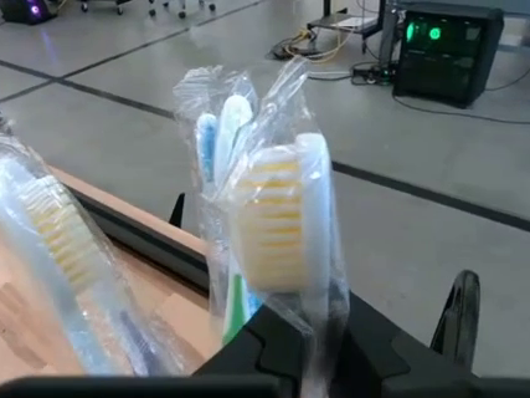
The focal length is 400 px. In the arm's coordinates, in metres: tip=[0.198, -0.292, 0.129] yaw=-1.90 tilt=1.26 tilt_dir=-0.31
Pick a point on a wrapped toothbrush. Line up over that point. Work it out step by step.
Wrapped toothbrush: at (284, 213)
Spot straight below the gripper: (310, 293)
Gap right in the picture ≈ -0.007 m
Gap up in the picture ≈ -0.008 m (measured parallel to the ground, though from here the point appears above the landing spot)
Picture right, in the arm's axes = (cos(yaw), sin(yaw)) = (cos(-1.90), sin(-1.90)) = (-0.323, -0.946)
Picture up, in the arm's axes = (-sin(yaw), cos(yaw)) = (0.946, -0.323)
Move = gap right * picture right + gap up * picture up = -0.007 * (-0.323, -0.946) + (-0.008) * (0.946, -0.323) = (-0.005, 0.009) m
Goal = tip + move = (0.198, -0.292) + (-0.005, 0.009) = (0.193, -0.283) m
Distance to move = sqrt((-0.005)^2 + 0.009^2) = 0.010 m
Lined up already (within 0.02 m)? 0.010 < 0.02, so yes
